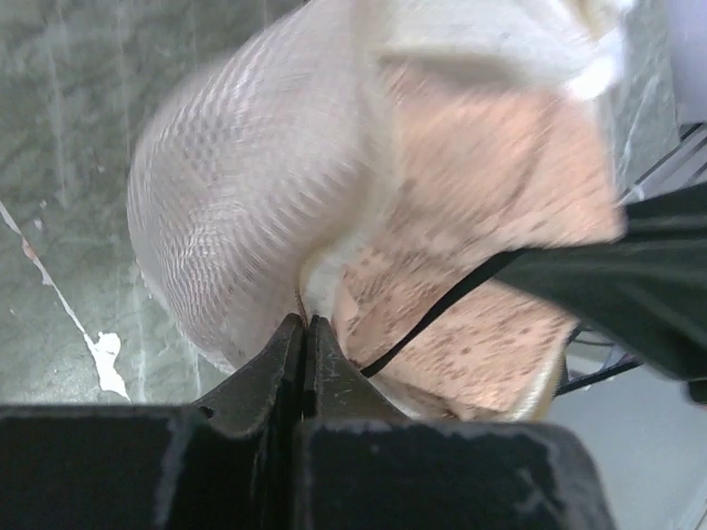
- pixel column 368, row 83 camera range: 0.116m
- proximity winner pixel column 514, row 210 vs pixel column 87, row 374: pixel column 514, row 210
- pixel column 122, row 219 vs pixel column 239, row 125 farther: pixel column 122, row 219
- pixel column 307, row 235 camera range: 0.127m
